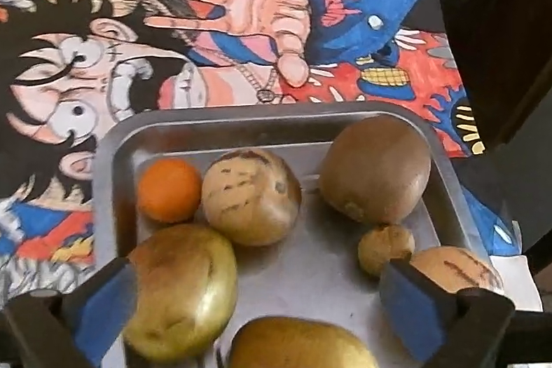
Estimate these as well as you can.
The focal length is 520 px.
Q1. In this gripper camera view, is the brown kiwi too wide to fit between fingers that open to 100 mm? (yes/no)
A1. no

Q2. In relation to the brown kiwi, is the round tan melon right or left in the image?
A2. left

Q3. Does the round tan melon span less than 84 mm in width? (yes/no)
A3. yes

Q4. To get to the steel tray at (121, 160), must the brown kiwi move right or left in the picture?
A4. left

